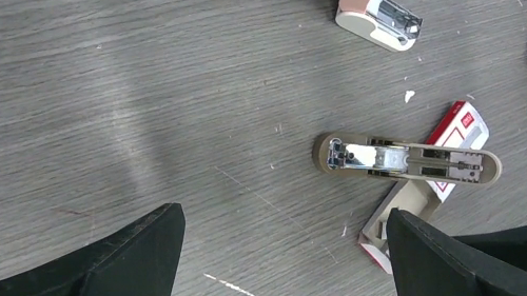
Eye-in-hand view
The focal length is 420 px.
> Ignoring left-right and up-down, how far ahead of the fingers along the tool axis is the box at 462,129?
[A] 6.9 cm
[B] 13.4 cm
B
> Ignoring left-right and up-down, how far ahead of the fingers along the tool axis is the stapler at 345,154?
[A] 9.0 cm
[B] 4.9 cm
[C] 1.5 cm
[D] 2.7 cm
A
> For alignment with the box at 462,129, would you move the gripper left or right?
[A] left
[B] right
B
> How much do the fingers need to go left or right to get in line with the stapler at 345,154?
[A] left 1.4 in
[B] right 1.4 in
B
